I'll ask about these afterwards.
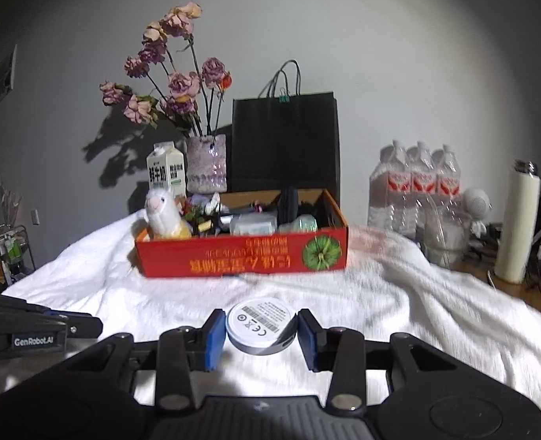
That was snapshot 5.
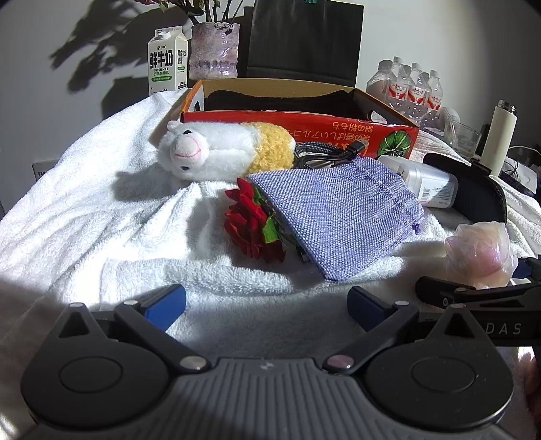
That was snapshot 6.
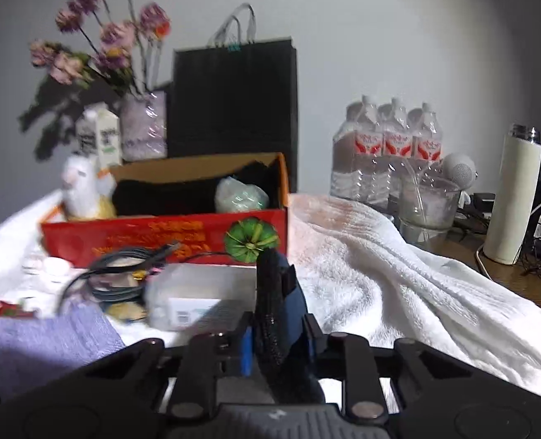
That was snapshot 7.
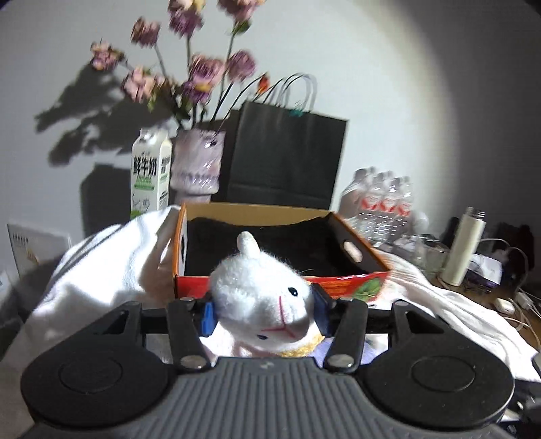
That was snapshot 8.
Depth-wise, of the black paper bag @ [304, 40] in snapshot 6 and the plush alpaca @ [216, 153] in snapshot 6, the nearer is the plush alpaca.
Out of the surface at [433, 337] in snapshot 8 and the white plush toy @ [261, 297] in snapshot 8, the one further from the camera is the white plush toy @ [261, 297] in snapshot 8.
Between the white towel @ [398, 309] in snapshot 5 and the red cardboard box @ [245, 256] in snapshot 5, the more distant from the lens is the red cardboard box.
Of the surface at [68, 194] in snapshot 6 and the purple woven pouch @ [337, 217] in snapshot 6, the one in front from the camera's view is the purple woven pouch @ [337, 217] in snapshot 6.
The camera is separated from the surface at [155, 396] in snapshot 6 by 43 mm.
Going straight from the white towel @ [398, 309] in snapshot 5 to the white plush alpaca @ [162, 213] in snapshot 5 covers 353 mm.
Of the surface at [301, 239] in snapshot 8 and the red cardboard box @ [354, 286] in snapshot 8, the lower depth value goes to the red cardboard box @ [354, 286] in snapshot 8.
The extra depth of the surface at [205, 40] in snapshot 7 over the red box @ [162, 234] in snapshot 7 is 289 mm.
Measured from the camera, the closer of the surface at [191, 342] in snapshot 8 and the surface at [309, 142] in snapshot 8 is the surface at [191, 342] in snapshot 8.
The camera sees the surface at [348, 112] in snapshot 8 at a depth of 617 mm.
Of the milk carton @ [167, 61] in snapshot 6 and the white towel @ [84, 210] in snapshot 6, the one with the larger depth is the milk carton.
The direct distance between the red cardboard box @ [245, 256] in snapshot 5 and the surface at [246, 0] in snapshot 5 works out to 728 mm.
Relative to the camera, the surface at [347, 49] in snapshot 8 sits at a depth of 550 mm.
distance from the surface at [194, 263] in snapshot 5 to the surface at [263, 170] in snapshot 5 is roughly 316 mm
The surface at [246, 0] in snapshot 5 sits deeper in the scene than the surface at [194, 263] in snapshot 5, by 242 mm.
